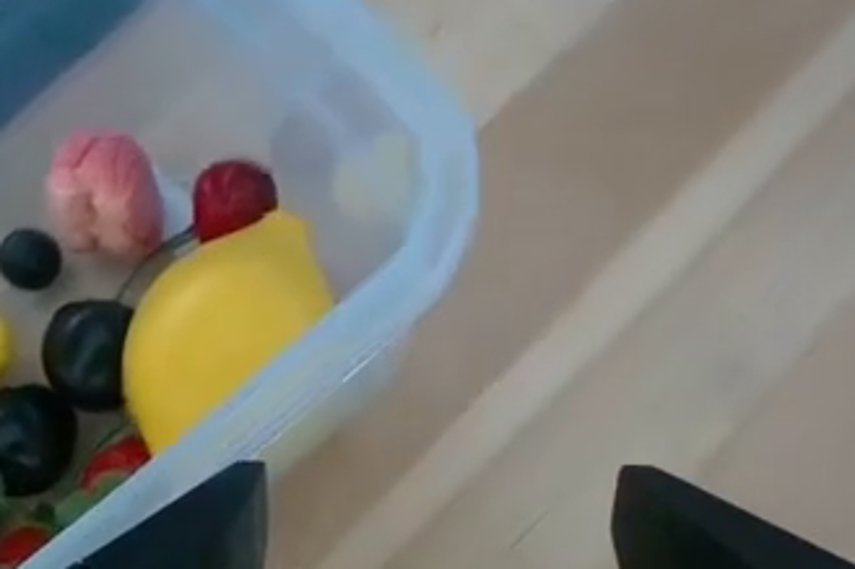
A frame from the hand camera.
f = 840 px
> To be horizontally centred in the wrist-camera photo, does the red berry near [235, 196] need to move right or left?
right
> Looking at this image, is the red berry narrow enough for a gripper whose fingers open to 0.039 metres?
Yes.
